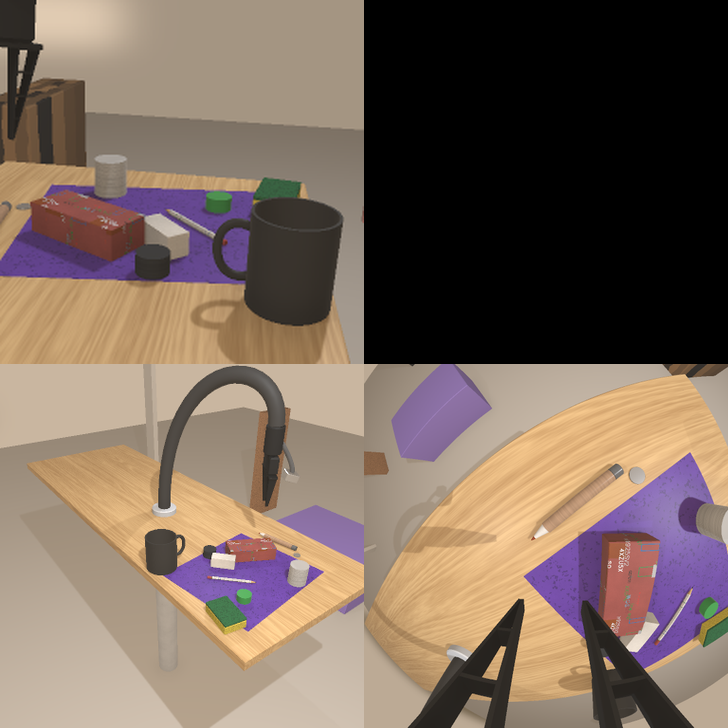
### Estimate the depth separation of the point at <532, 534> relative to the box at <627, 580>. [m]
The point at <532, 534> is 0.043 metres farther back.

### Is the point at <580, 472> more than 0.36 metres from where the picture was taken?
no

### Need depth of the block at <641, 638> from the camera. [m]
That's 0.211 metres.

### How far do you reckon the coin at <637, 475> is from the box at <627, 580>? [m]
It comes to 0.128 metres.

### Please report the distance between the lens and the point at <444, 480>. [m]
It's 1.056 metres away.

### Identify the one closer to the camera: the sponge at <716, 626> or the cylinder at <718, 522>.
The cylinder is nearer the lens.

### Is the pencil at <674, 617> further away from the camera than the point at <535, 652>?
no

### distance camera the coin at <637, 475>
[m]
Maybe 0.177 metres.

